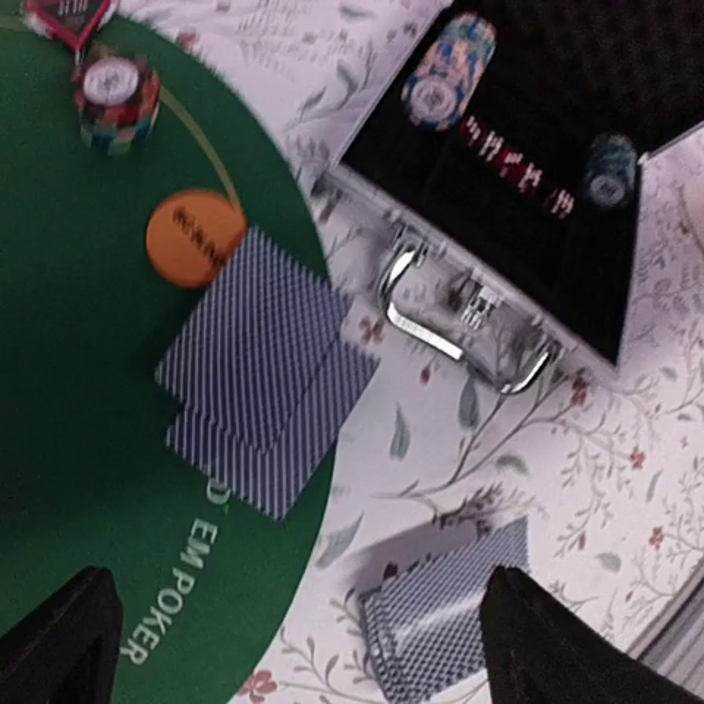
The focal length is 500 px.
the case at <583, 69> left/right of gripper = right
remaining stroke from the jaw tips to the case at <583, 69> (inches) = 11.6
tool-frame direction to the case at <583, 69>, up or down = up
